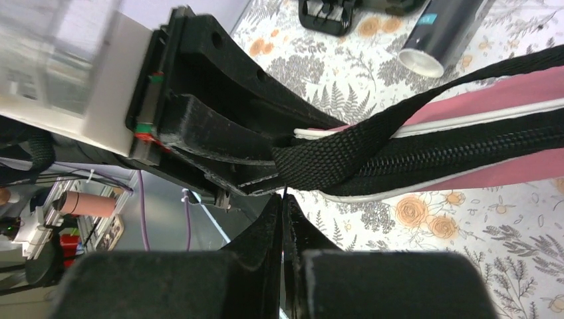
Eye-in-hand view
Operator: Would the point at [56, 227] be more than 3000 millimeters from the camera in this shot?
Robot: no
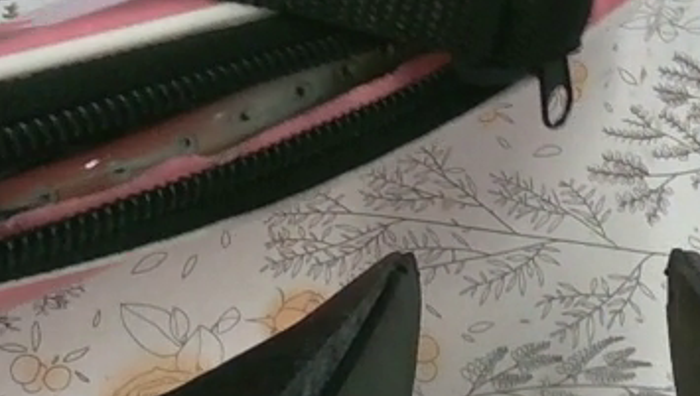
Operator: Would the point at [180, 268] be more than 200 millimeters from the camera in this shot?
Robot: yes
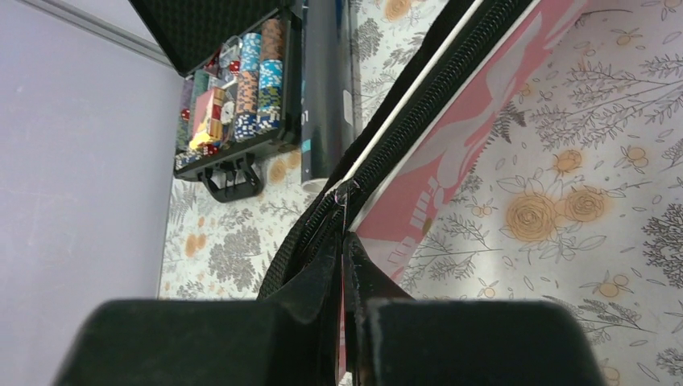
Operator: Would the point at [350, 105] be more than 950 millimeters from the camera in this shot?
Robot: no
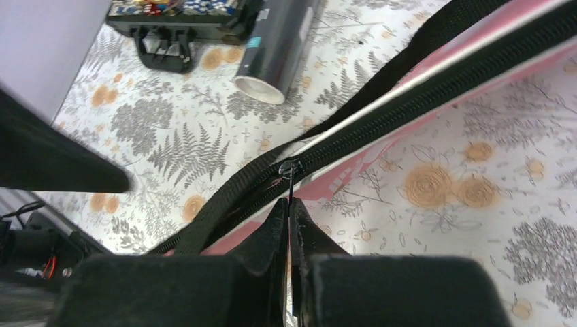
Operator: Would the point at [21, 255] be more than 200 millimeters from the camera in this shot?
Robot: yes
